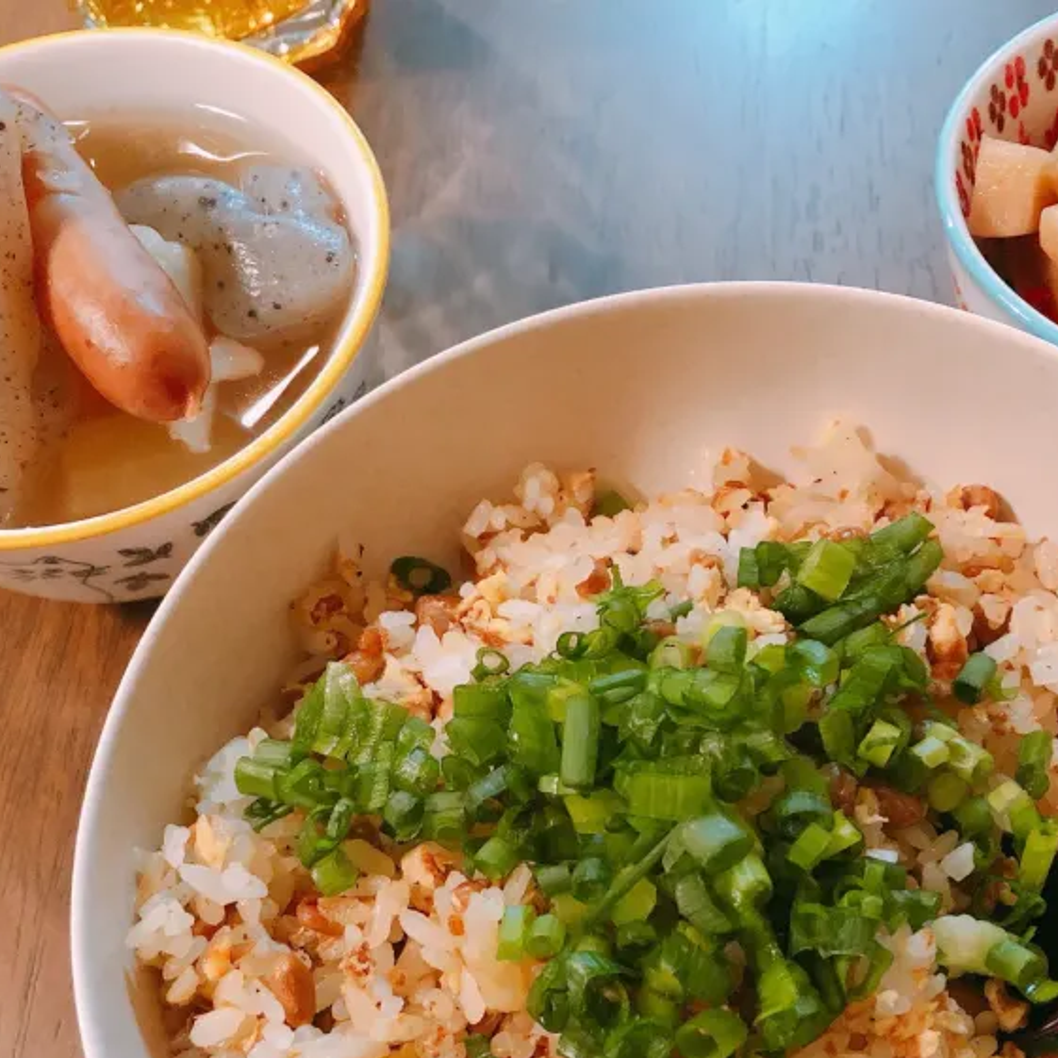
### Which one is closer to the lens, the point at [644, 110] or the sausage, in this image? Reply in plain English.
Depth-wise, of the point at [644, 110] and the sausage, the nearer is the sausage.

### Which one is closer to the lens, the point at [555, 517] or the point at [955, 943], in this image? Reply in plain English.
Depth-wise, of the point at [555, 517] and the point at [955, 943], the nearer is the point at [955, 943].

### Which one is closer to the lens, the small bowl with soup at [65, 308] or the point at [163, 102], in this image? Reply in plain English.
Depth-wise, of the small bowl with soup at [65, 308] and the point at [163, 102], the nearer is the small bowl with soup at [65, 308].

